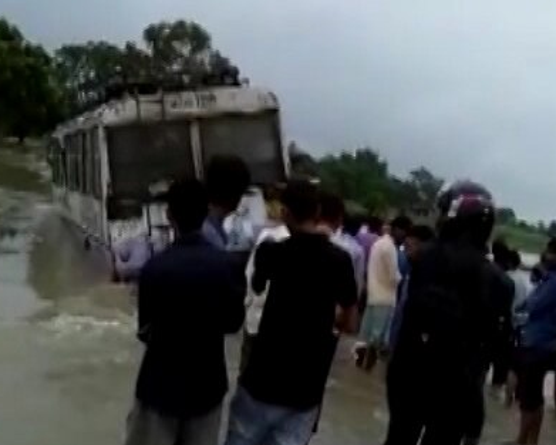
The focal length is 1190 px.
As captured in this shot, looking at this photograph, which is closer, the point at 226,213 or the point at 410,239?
the point at 226,213

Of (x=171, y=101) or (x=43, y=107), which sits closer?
(x=171, y=101)

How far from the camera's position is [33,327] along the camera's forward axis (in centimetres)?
1150

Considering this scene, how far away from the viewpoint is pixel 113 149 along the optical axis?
44.0 ft

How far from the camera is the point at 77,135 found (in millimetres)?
16494

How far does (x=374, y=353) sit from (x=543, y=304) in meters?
2.59

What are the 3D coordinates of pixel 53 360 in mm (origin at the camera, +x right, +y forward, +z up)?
(-1854, 9889, -1138)

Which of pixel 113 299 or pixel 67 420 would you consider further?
pixel 113 299

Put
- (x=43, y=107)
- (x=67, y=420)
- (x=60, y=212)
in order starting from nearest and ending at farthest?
(x=67, y=420) < (x=60, y=212) < (x=43, y=107)

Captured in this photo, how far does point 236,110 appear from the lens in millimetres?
13498

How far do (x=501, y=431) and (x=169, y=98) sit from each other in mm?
5811

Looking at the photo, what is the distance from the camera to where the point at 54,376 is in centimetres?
929

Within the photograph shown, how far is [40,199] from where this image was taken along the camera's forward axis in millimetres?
28235

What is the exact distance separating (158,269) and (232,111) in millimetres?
9075

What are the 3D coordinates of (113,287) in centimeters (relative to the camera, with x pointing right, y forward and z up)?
(-197, 1425, -78)

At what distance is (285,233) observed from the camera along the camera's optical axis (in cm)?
588

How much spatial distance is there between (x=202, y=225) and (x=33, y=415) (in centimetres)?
371

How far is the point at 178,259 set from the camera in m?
4.50

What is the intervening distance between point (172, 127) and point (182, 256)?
8.94 metres

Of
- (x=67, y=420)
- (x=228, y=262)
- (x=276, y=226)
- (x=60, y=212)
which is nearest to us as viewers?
(x=228, y=262)

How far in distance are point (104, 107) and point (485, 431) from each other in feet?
22.1

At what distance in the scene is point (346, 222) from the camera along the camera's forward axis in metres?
11.3

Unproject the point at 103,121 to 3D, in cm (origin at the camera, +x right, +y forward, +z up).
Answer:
(-200, 1360, 115)
